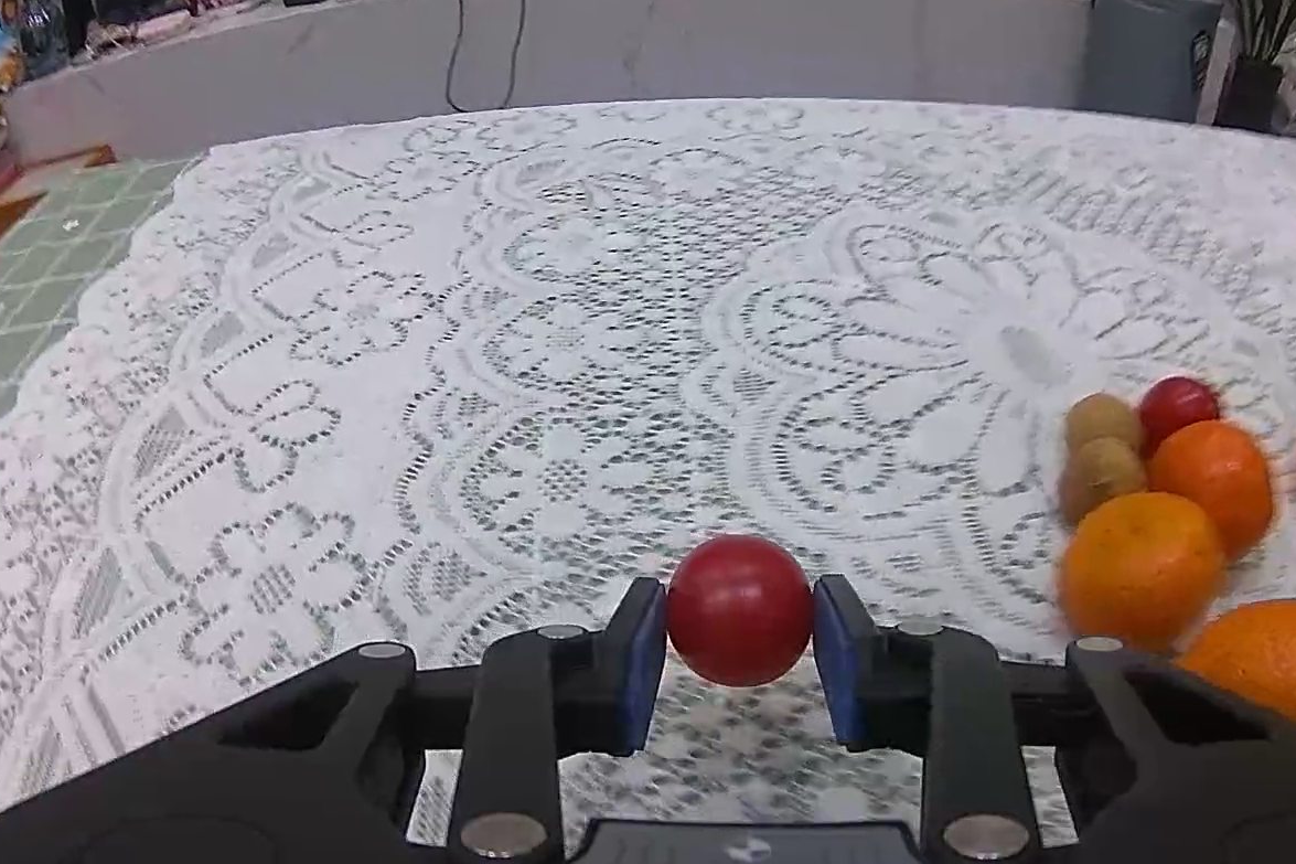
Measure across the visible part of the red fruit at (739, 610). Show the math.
Physical size: about 2.8 cm
Edges: (739, 535), (739, 686)
Apparent size = 686 - 535 = 151 px
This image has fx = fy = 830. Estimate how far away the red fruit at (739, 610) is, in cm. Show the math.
Depth = focal length * physical size / apparent size = 830 * 2.8 / 151 = 15.4 cm
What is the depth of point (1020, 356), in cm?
30.5
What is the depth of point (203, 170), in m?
0.450
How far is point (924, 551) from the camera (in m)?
0.233
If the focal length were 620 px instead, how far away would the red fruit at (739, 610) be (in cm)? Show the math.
Depth = focal length * physical size / apparent size = 620 * 2.8 / 151 = 11.5 cm
